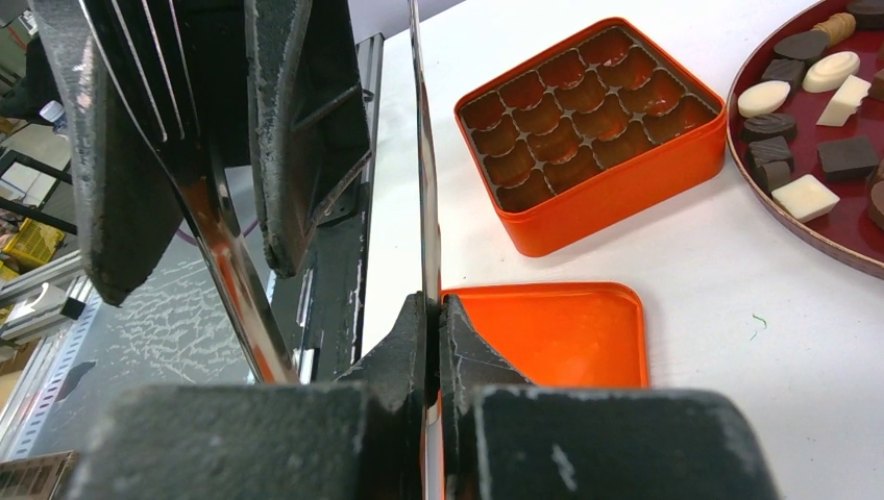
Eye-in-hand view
Question: I need the chocolate seen at (849, 156) at the orange lid seen at (563, 328). Do I move it left or right in the picture?
1) right
2) left
Answer: 2) left

Question: Does the orange box seen at (593, 125) come in wider than 3.1 inches?
1) Yes
2) No
Answer: 1) Yes

Question: the spot where the orange box seen at (593, 125) is: what camera-relative move (left/right, up/down, forward/back) gets the chocolate seen at (849, 156) there?
1) left: 5 inches, down: 2 inches and forward: 4 inches
2) right: 5 inches, down: 2 inches and forward: 4 inches
3) left: 5 inches, up: 2 inches and forward: 4 inches
4) right: 5 inches, up: 2 inches and forward: 4 inches
Answer: 3) left: 5 inches, up: 2 inches and forward: 4 inches

Question: Where the plate seen at (842, 233) currently is, that's where the orange box seen at (593, 125) should go; what's the move in the camera's left/right, up/down and forward/back directions?
1) left: 5 inches, up: 4 inches and back: 4 inches
2) right: 5 inches, down: 4 inches and back: 4 inches
3) left: 5 inches, down: 4 inches and back: 4 inches
4) right: 5 inches, up: 4 inches and back: 4 inches
Answer: 2) right: 5 inches, down: 4 inches and back: 4 inches

Question: To reach the orange lid seen at (563, 328), which vertical direction in the picture must the chocolate seen at (849, 156) travel?
1) up
2) down
Answer: 2) down

